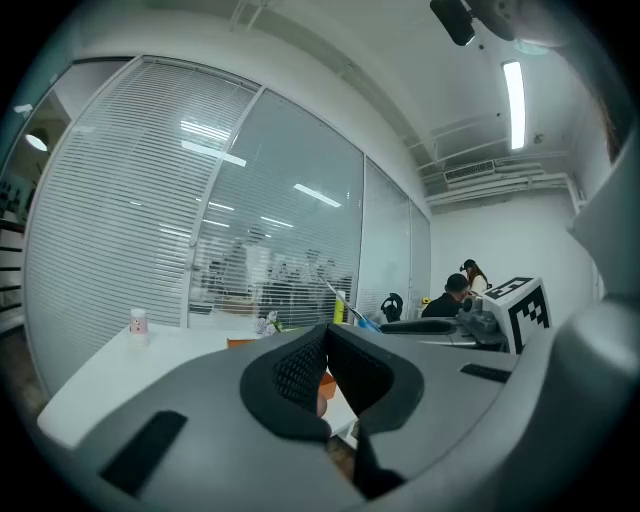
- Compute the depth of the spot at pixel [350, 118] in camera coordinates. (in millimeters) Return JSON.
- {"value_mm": 1290}
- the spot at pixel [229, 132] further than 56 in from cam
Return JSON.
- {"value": false}
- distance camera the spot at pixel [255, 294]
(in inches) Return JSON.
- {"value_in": 27.4}
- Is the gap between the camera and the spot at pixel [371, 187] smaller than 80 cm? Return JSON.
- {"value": false}
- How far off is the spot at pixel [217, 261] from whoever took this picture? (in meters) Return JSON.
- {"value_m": 0.599}
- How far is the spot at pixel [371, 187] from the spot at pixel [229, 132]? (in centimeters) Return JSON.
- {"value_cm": 124.0}
